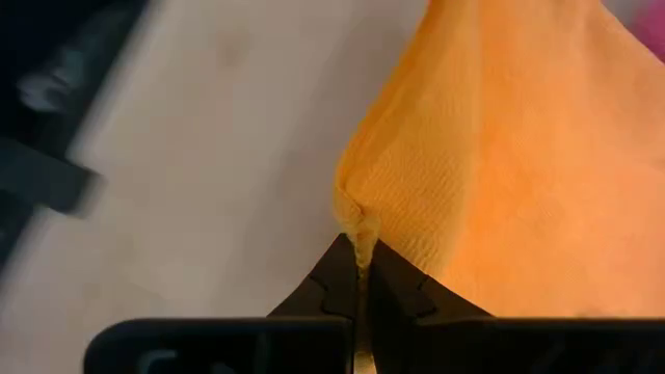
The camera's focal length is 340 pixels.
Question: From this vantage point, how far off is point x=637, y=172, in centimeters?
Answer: 17.0 centimeters

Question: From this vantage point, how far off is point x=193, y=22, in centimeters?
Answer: 18.4 centimeters

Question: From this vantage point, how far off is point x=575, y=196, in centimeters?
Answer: 16.8 centimeters

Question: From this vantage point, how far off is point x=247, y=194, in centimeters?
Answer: 17.5 centimeters

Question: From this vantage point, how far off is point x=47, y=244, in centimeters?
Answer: 17.3 centimeters

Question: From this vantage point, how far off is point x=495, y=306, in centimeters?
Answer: 16.4 centimeters

